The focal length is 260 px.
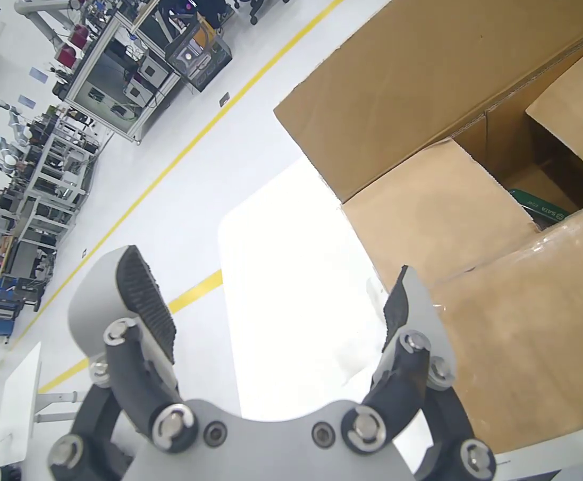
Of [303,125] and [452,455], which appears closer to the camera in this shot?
[452,455]

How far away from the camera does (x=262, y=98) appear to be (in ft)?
6.098

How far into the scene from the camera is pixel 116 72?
268.6cm

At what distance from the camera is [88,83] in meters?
2.528

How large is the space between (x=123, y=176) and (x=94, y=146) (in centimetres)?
190.6

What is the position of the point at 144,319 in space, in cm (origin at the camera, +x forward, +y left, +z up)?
(8.4, 5.2, -2.8)

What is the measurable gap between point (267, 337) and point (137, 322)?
42.4cm

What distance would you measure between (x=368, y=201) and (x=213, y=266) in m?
1.423

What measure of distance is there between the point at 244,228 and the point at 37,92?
593.5cm

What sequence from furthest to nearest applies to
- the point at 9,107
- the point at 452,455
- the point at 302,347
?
the point at 9,107 > the point at 302,347 > the point at 452,455

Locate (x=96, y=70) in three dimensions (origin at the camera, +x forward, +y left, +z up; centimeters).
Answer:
(256.2, 211.0, 185.4)

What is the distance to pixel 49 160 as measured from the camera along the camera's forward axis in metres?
3.680

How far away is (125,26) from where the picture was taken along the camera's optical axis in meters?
2.212

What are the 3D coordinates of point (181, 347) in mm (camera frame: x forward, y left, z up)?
(1488, 682, -666)

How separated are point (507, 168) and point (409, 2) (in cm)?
23.4

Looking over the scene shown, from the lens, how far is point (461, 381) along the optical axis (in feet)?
0.581

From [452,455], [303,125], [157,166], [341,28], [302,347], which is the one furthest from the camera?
[157,166]

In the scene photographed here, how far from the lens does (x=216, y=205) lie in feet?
5.738

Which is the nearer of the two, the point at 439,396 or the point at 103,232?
the point at 439,396

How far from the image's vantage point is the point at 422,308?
0.099m

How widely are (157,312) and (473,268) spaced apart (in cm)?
21.4

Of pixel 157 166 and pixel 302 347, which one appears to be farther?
pixel 157 166

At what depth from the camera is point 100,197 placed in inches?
130.31
